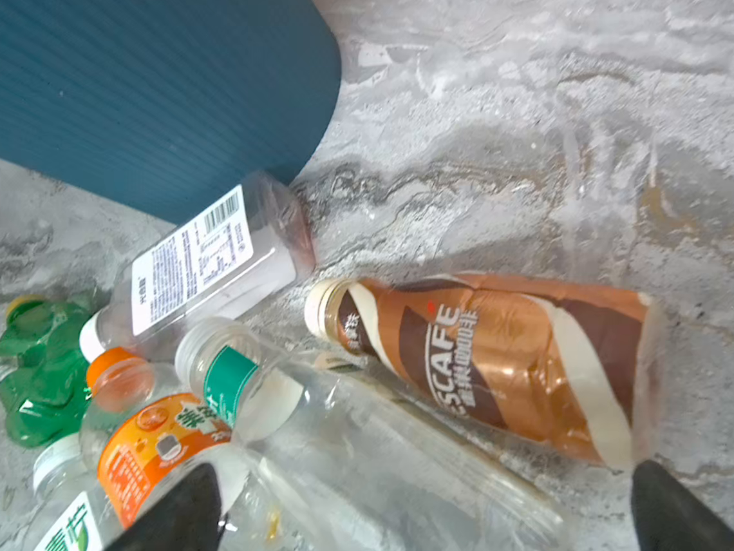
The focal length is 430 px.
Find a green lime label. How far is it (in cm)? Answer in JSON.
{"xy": [232, 369], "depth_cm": 21.0}
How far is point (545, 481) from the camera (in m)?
0.183
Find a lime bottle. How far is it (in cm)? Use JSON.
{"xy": [39, 364], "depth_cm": 29.2}
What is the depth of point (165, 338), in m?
0.260
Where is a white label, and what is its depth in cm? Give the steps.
Pixel: (207, 249)
Edges: (132, 303), (246, 220)
Apparent span = √((246 − 132)² + (303 − 220)²) = 141 px
True span ≈ 8.9 cm
Distance from the camera = focal length × true span / apparent span = 430 × 8.9 / 141 = 27.1 cm
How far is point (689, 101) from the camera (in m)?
0.213
